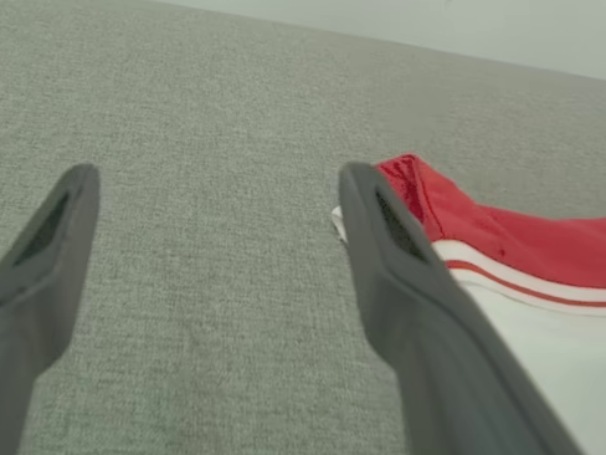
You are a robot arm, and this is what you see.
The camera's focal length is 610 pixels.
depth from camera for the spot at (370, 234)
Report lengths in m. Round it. 0.09 m.
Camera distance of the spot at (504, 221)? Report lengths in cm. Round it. 26 cm.
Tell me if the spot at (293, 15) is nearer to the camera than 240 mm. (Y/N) N.
